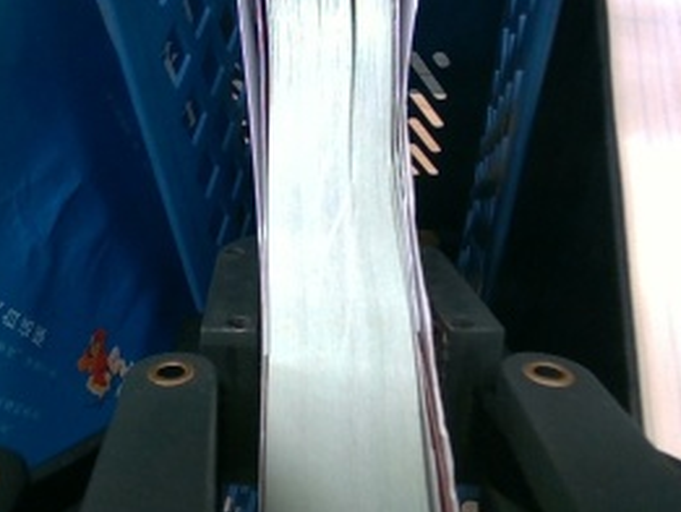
Camera-to-point (x=590, y=335) range? Roughly is fine. Maybe 11 centimetres.
Which has the larger distance to the camera, point (x=664, y=288) or point (x=82, y=50)? Point (x=82, y=50) lies farther out.
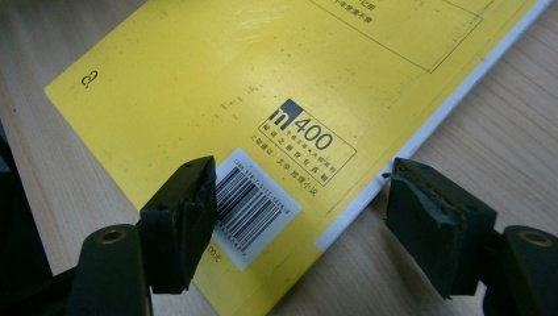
Camera-to-point (x=95, y=88) range? Roughly is fine. Maybe 13 centimetres.
Which has the larger distance to the camera, point (x=255, y=37) or the barcode at (x=254, y=206)? Point (x=255, y=37) lies farther out.
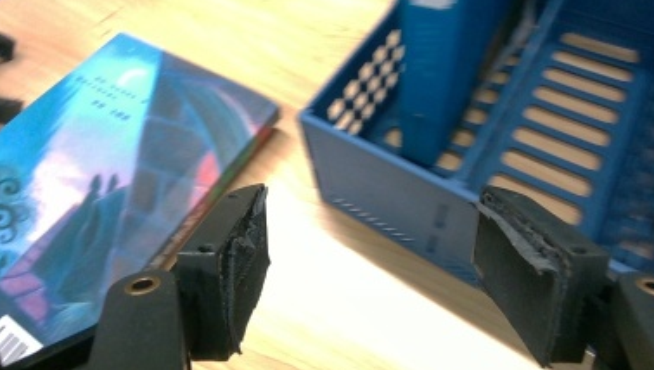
Camera-to-rack at (x=388, y=187) range? Roughly is fine. Maybe 19 centimetres.
Which has the larger distance to the camera, the paperback at (x=83, y=178) or point (x=76, y=298)? The paperback at (x=83, y=178) lies farther out.
